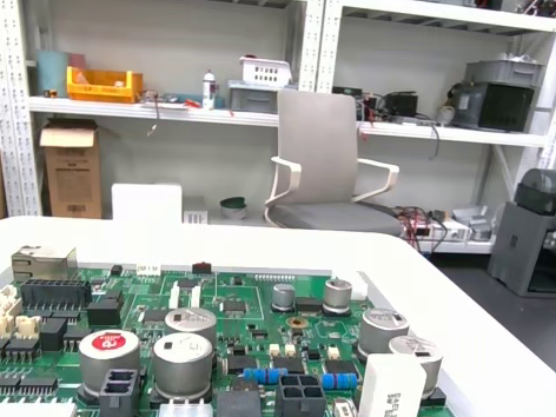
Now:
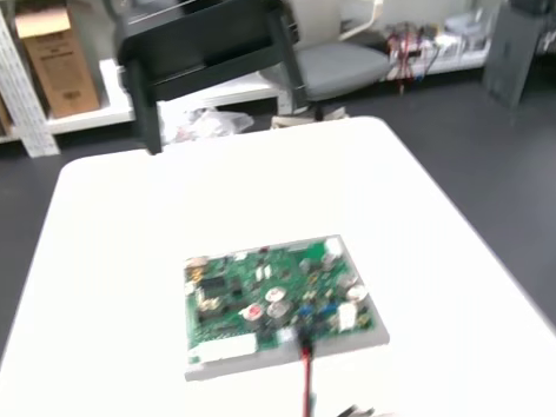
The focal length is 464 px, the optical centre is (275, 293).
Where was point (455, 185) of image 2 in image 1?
hidden
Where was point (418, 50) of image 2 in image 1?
[427, 228]
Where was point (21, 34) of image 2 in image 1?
[43, 143]
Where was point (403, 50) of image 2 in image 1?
[412, 226]
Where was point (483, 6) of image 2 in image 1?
[488, 204]
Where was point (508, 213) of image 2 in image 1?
hidden
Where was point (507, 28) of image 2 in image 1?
[513, 222]
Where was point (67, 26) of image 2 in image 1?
[90, 144]
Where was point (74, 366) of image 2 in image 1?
out of view
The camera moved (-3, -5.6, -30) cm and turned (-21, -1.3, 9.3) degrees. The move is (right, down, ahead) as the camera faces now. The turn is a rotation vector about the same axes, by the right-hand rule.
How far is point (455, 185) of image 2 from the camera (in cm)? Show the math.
Same point in image 1: hidden, so can't triangulate
Depth ≈ 214.6 cm
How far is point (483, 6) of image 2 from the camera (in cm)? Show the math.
Same point in image 1: (488, 204)
Lens distortion: too large to triangulate
Depth ≈ 290.2 cm
